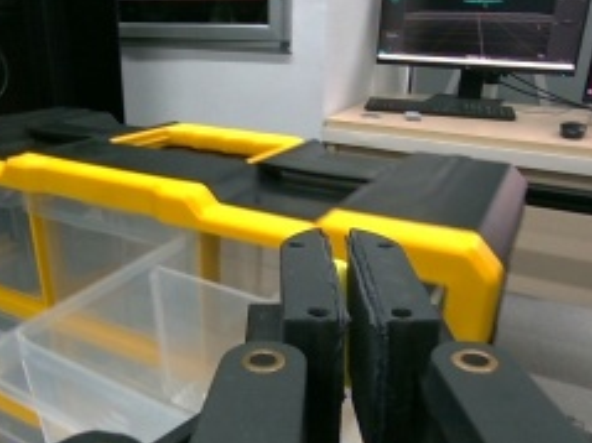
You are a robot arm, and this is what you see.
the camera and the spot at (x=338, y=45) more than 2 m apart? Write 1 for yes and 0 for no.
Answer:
0
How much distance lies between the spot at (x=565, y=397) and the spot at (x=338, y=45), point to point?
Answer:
1.20 m
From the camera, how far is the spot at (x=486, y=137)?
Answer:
1.35 m
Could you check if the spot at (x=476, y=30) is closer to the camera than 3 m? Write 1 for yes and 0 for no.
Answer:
1
